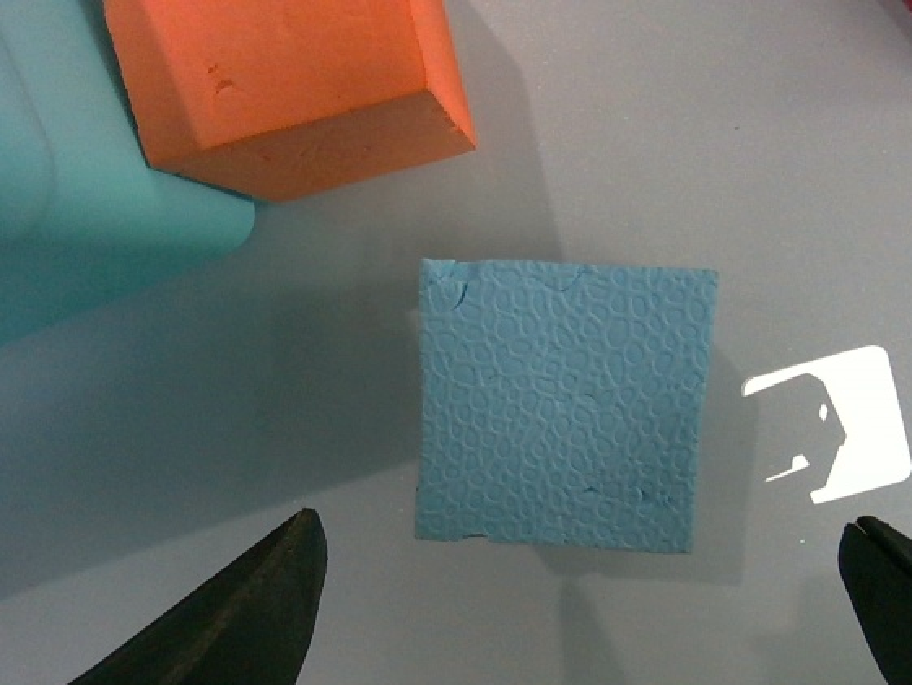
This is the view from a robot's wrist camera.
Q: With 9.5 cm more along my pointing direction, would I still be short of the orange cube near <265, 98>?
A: No.
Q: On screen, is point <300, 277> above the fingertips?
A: Yes.
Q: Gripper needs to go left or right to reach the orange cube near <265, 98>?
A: Left.
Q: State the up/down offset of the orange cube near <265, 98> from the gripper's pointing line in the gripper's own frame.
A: Up: 5.7 cm.
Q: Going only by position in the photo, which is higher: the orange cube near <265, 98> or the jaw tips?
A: The orange cube near <265, 98>.
